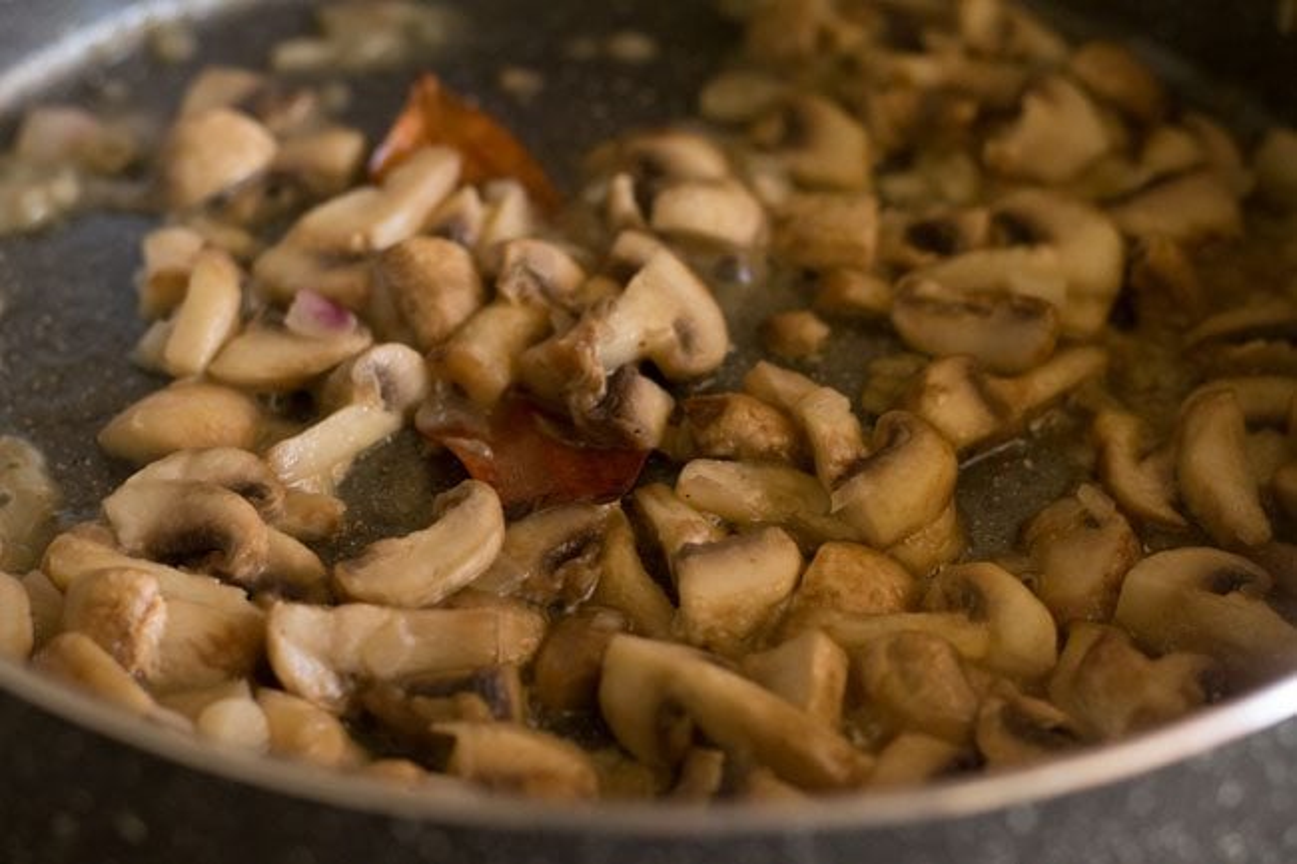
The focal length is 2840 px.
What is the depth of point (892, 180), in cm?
47.2
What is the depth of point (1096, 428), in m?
0.415
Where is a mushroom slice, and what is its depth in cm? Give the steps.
Position in the image: (390, 645)
Endpoints: (268, 653), (543, 631)
Size in pixels = √((543 − 268)² + (653 − 631)²) = 276 px
True size ≈ 3.6 cm
Distance from the camera = focal length × true size ÷ size in pixels = 2840 × 3.6 ÷ 276 = 37.0 cm
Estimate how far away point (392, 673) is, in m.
0.369
